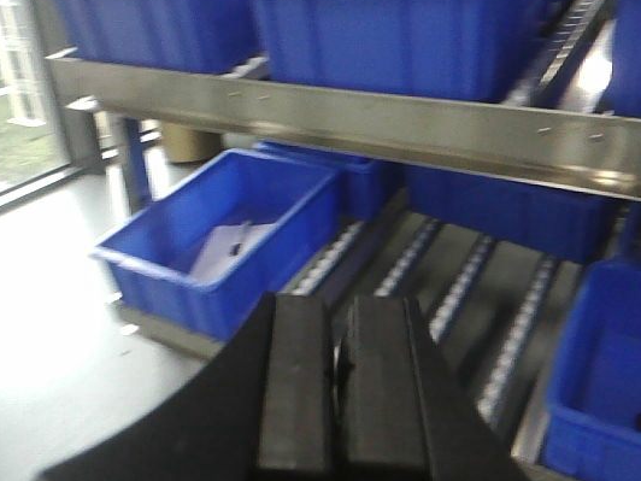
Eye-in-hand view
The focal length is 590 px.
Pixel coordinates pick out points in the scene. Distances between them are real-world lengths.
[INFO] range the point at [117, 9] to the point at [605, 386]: 103.5 centimetres
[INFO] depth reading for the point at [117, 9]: 96.9 centimetres
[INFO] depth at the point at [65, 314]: 164.2 centimetres
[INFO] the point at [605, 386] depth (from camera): 104.1 centimetres
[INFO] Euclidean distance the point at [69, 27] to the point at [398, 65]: 64.4 centimetres
